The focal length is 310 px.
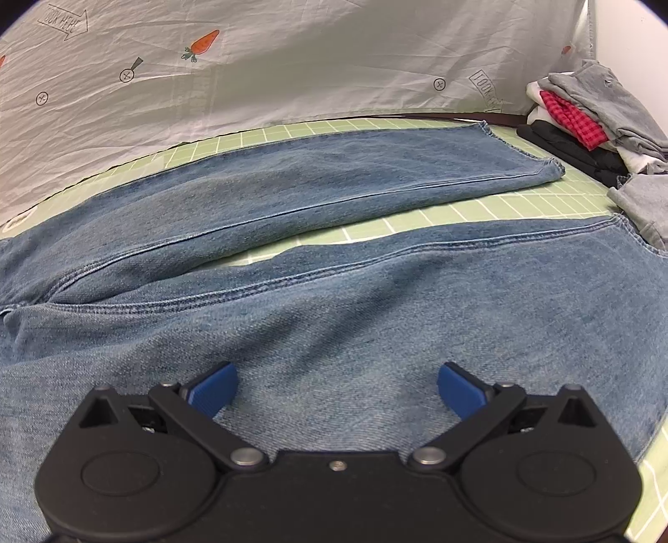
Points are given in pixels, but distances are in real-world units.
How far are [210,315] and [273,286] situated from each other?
4.1 cm

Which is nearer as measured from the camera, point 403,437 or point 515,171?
point 403,437

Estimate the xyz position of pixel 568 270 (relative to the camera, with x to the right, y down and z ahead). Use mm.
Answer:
(190, -15, 210)

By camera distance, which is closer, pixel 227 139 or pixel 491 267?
pixel 491 267

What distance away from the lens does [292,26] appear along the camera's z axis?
0.36 meters

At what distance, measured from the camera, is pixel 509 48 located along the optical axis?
419 millimetres

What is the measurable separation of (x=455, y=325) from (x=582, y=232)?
22.4cm

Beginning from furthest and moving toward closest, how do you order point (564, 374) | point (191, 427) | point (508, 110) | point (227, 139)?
point (508, 110) → point (227, 139) → point (564, 374) → point (191, 427)

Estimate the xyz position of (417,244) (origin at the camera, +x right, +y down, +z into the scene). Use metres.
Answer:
(0.052, -0.030, 0.208)

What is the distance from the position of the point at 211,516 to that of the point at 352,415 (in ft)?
0.32

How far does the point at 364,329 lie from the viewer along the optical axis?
0.17 metres

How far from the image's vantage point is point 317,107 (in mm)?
484

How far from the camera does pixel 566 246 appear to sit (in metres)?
0.23

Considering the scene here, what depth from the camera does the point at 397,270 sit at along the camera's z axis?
18.6 cm

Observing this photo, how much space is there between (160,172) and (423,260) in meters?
0.33

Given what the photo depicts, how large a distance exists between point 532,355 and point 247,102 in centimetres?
53.3

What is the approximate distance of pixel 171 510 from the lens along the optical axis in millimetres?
37

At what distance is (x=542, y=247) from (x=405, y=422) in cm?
20.2

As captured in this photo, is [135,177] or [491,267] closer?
[491,267]

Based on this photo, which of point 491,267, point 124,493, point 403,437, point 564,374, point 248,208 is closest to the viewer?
point 124,493

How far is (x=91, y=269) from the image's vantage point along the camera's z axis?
179 millimetres

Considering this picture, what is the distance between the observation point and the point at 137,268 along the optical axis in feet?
0.61

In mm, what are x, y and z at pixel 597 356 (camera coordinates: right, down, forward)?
(166, 44, 147)
